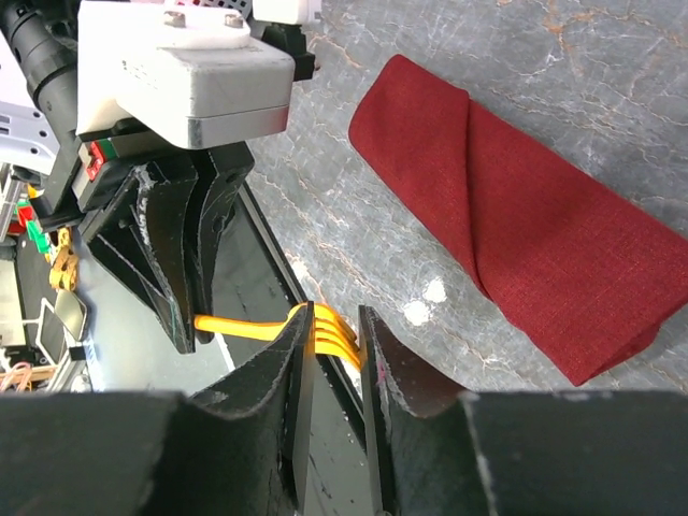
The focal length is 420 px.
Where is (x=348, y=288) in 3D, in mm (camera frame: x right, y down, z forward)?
(6, 27, 384)

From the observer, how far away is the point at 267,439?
0.071 metres

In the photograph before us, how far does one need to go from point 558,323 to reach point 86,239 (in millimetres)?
260

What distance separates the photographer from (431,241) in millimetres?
332

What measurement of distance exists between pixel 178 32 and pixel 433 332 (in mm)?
270

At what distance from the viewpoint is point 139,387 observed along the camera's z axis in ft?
2.086

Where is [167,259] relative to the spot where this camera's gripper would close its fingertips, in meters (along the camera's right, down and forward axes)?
(-0.079, -0.021, 0.044)

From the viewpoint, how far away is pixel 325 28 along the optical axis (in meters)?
0.422

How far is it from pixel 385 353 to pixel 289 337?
2.7 centimetres

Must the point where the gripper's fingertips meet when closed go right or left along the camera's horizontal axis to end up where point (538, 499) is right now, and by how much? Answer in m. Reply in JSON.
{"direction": "right", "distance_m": 0.016}

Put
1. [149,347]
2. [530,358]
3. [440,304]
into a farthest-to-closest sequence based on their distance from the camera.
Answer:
1. [149,347]
2. [440,304]
3. [530,358]

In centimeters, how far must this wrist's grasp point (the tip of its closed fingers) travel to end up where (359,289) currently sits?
22.9

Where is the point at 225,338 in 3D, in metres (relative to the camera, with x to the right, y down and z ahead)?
(-0.139, 0.093, 0.498)

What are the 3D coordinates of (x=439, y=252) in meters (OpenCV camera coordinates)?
(0.076, -0.006, 0.328)

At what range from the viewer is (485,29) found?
12.29 inches

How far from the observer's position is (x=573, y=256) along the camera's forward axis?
23.5 cm

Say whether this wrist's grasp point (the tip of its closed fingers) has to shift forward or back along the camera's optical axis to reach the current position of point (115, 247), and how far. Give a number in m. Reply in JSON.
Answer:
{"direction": "forward", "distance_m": 0.062}

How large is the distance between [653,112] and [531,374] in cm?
17.6

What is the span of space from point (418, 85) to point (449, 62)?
1.54 inches

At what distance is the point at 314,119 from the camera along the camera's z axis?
1.395 feet

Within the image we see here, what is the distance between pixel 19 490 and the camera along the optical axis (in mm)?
30

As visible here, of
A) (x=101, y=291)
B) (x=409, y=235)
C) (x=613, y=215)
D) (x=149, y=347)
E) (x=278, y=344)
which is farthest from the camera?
(x=101, y=291)

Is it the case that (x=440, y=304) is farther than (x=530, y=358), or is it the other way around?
(x=440, y=304)

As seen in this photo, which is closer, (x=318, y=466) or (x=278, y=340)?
(x=278, y=340)

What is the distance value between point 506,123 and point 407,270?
0.132 metres

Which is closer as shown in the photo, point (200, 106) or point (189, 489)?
point (189, 489)

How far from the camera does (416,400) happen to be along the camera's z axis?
0.234 ft
